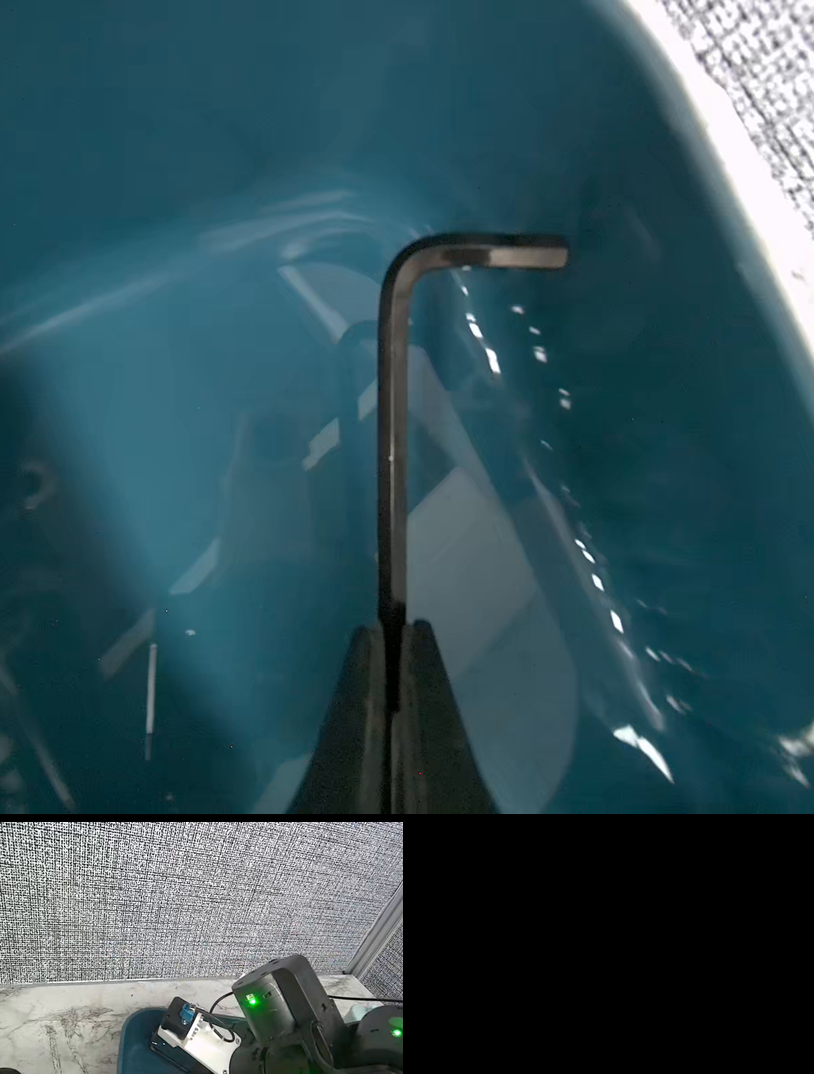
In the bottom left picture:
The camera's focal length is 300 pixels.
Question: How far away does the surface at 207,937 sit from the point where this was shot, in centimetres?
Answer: Roughly 61.9 cm.

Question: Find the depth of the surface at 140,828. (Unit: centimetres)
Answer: Its depth is about 46.1 cm.

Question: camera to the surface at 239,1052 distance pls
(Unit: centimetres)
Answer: Depth: 30.3 cm.

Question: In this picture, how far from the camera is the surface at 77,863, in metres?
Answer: That's 0.449 m.

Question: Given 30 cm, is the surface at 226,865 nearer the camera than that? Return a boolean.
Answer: false

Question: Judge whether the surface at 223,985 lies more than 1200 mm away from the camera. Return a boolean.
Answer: false

